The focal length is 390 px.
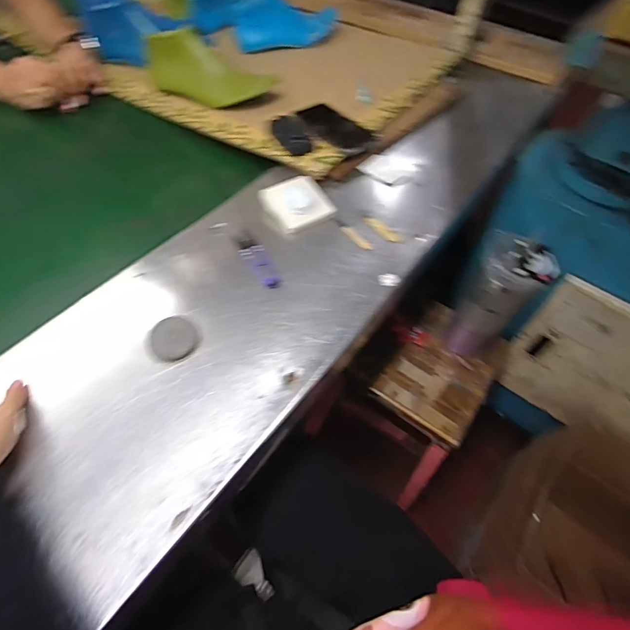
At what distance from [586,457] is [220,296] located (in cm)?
95.0

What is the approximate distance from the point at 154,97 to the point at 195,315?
1.860ft

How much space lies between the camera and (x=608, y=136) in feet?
1.833

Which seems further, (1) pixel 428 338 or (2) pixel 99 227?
(1) pixel 428 338

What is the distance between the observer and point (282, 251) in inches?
21.39

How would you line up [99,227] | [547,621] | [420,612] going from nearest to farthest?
[547,621]
[420,612]
[99,227]

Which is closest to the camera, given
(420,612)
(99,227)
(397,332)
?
(420,612)

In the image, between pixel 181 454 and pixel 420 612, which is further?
pixel 181 454

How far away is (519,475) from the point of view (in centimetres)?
84.7

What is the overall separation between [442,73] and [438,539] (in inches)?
40.51

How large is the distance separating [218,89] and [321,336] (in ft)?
1.849

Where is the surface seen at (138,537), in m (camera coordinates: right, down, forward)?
(-0.155, 0.195, 0.337)

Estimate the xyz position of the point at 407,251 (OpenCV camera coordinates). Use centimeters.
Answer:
(12.8, -8.9, 54.7)

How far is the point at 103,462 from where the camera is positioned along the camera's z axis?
371 mm

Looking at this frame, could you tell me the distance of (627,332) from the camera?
0.701 meters

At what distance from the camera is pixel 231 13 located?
0.863 meters

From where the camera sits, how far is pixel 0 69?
0.717m

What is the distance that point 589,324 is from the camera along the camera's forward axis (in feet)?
2.421

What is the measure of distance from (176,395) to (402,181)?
1.558ft

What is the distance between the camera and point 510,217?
747mm

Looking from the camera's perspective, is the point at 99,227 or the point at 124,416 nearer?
the point at 124,416

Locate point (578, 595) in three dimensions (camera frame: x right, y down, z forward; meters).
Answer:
(0.717, 0.765, 1.067)

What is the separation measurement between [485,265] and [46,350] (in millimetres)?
609
